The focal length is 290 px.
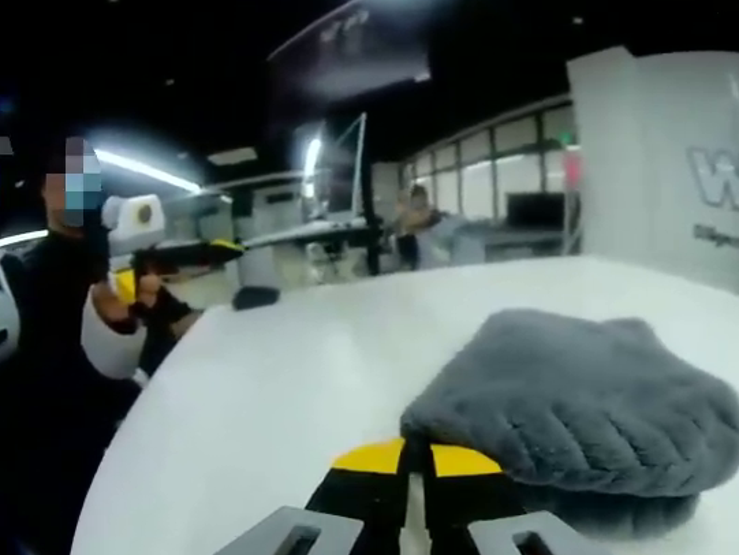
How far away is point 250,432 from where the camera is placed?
18.1 centimetres

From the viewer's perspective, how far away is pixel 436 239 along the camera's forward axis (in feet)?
8.119

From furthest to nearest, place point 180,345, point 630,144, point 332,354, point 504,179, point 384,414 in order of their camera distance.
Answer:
point 504,179, point 630,144, point 180,345, point 332,354, point 384,414

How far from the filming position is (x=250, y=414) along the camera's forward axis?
0.204 m

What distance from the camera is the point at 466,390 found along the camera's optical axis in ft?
0.412

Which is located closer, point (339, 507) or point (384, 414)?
point (339, 507)

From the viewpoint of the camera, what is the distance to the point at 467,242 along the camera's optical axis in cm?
215.9

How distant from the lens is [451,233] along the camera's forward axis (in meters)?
2.307

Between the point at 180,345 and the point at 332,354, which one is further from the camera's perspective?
the point at 180,345

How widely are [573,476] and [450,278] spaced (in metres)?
0.551

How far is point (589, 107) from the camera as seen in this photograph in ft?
5.734

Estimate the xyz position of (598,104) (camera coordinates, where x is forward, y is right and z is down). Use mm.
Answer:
(1645, 1947, -1666)

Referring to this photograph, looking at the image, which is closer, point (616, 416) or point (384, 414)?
point (616, 416)

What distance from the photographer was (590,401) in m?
0.097

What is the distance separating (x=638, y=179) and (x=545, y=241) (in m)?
1.084

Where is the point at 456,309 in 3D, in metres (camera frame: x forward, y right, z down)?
(0.405, 0.126, 0.046)

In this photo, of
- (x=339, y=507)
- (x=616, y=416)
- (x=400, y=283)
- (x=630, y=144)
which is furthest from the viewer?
(x=630, y=144)

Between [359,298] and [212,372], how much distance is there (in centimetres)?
28.8

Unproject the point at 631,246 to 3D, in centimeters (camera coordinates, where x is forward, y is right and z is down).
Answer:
(169.9, 217.4, -34.2)

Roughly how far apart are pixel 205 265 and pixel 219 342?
10.7 cm

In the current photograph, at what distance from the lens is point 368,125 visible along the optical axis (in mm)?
579

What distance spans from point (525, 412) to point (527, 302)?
0.351 m

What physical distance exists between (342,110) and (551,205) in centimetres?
327.1
